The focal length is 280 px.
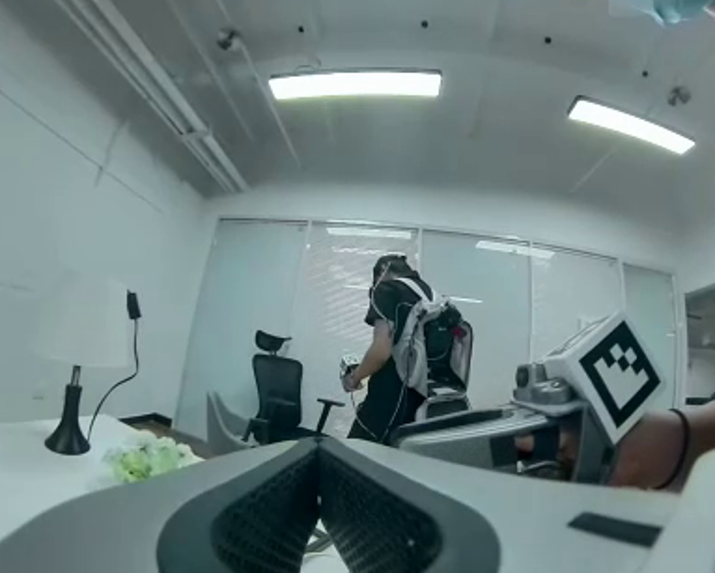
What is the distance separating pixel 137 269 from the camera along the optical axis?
2.085 metres

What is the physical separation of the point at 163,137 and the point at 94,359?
290.9 centimetres

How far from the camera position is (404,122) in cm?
293.0

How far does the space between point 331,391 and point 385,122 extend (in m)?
2.880

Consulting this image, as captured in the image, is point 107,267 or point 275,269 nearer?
point 107,267

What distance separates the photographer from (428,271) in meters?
2.646

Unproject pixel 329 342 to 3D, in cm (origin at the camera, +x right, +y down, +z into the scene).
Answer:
(-24.9, 51.2, 252.5)

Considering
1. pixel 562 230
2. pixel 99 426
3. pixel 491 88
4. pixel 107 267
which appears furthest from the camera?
pixel 562 230

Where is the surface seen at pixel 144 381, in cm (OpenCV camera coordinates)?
(-206.6, 93.3, 219.1)

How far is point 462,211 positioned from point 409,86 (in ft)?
4.534

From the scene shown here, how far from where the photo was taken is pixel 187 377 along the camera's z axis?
2.503m

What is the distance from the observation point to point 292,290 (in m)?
2.696

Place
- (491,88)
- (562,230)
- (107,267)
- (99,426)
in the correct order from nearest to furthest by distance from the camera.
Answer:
1. (99,426)
2. (107,267)
3. (491,88)
4. (562,230)

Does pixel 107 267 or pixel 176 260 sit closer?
pixel 107 267

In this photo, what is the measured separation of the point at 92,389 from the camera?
5.298 feet

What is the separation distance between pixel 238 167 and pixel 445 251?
2.621 meters

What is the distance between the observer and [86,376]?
5.158 feet

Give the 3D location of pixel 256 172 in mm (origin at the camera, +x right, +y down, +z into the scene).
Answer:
(-1176, -1392, 3132)

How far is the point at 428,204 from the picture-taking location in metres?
2.831

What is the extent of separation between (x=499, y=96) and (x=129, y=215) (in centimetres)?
362.2

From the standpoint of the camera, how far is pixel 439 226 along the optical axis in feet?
9.005

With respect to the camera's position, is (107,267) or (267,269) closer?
(107,267)

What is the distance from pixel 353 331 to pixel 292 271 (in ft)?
2.821
